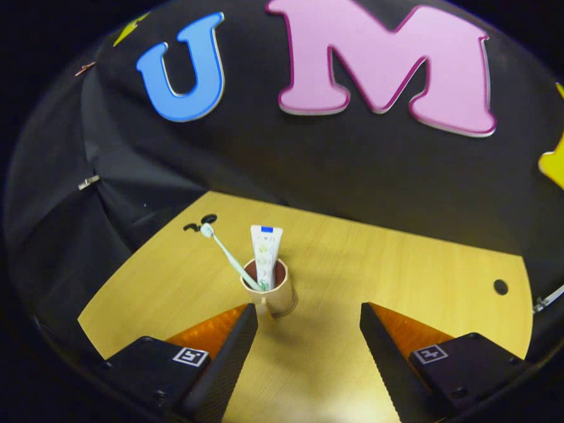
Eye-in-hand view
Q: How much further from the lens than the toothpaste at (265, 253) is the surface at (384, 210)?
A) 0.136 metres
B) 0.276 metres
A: A)
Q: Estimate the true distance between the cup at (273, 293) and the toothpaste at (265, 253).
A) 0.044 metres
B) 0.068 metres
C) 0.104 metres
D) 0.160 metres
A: B)
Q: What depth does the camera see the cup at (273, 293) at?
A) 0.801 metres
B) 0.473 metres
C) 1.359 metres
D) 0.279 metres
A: D)
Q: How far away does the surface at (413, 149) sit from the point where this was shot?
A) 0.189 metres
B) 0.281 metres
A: B)
